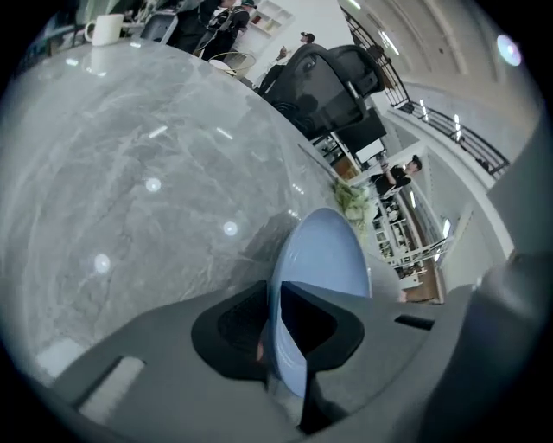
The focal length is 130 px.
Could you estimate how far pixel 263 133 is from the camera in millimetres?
238

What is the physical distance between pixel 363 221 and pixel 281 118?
0.389 metres

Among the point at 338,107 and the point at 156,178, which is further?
the point at 338,107

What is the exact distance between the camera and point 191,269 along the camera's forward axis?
89 millimetres

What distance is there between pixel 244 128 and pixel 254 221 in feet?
0.585

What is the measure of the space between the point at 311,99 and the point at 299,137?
33.8 cm

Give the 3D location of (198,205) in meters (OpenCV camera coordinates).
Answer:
(-0.072, -0.011, 0.112)

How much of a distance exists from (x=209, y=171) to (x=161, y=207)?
65mm

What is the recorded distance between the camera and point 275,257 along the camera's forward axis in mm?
148

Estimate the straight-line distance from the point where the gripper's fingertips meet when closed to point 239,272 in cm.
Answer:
4.1

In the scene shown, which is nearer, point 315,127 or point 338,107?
point 338,107

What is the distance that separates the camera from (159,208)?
0.088 meters

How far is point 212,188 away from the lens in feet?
0.421

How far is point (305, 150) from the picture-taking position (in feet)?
1.108

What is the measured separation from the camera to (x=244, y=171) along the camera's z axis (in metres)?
0.167

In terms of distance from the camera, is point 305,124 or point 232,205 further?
point 305,124

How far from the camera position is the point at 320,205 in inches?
10.65

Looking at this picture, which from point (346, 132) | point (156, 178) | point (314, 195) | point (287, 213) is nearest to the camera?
point (156, 178)

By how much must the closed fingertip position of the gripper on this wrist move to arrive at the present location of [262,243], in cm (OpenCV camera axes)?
(-2.2, -2.4, 3.4)

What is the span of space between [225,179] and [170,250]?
0.308 ft

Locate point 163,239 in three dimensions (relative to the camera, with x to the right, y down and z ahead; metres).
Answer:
(-0.087, 0.017, 0.083)

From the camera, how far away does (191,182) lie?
0.114 meters

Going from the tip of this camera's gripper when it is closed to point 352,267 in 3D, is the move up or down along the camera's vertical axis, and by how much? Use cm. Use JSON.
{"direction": "down", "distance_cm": 3.0}

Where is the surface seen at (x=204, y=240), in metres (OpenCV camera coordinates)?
(-0.062, 0.021, 0.105)

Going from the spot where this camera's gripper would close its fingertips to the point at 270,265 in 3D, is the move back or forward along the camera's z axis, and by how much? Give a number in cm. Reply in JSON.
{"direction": "forward", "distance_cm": 3.0}

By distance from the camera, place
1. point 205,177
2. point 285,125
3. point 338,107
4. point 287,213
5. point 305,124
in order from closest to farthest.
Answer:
point 205,177, point 287,213, point 285,125, point 338,107, point 305,124

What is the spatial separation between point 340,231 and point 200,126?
25.6 cm
